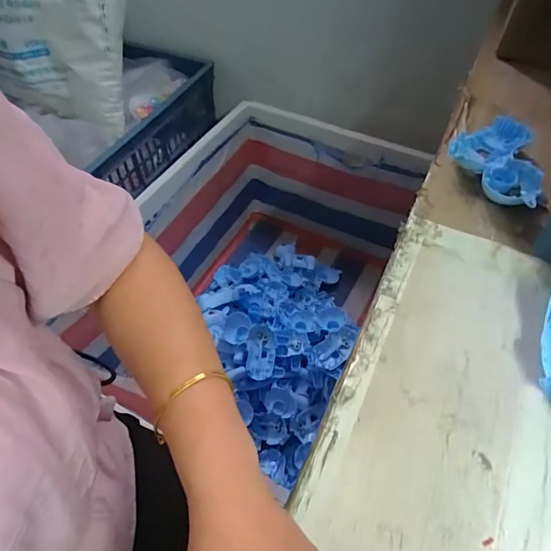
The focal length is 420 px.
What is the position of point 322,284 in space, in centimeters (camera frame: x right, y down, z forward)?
(14.4, 2.7, 128.6)

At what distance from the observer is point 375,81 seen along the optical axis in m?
1.064

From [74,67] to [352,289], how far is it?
1.013 metres

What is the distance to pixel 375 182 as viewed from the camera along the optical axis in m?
1.097

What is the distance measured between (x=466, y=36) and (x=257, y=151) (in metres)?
0.622

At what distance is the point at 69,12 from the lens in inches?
41.66

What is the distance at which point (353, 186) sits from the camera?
1145 mm

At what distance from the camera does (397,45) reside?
889 millimetres

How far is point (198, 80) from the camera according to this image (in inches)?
49.89

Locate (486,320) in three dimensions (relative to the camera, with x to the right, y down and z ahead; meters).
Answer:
(0.205, 0.043, 0.408)

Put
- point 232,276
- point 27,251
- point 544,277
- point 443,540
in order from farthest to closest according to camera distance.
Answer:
1. point 232,276
2. point 544,277
3. point 443,540
4. point 27,251

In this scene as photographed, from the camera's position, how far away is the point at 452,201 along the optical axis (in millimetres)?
497

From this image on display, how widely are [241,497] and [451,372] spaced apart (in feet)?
0.734

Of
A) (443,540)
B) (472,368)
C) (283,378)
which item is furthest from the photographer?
(283,378)

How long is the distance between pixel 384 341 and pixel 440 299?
78 mm

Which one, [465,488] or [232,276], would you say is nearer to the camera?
[465,488]

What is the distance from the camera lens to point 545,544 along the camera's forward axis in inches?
11.96

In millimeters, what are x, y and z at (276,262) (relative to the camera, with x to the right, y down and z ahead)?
(5, -42, 1272)

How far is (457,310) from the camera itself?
41.3cm

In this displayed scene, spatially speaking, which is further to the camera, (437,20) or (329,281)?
(329,281)

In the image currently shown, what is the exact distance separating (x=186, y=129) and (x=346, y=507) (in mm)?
1269

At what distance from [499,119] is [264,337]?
63.6 cm
